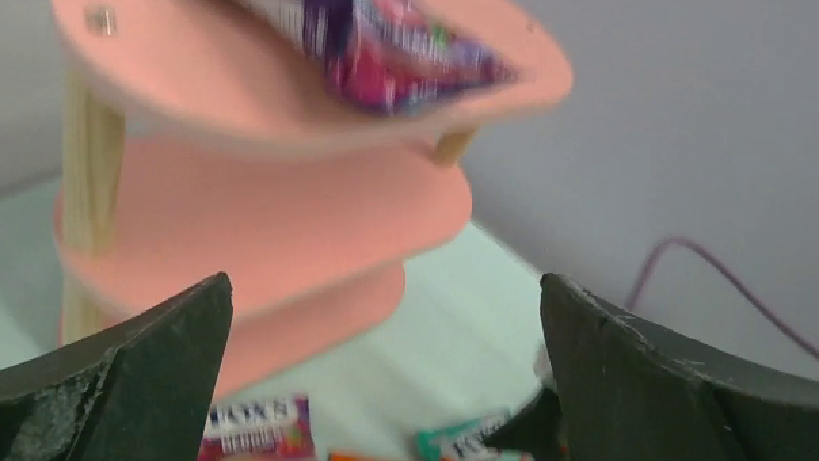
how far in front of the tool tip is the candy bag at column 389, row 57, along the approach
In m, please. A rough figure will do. 0.14
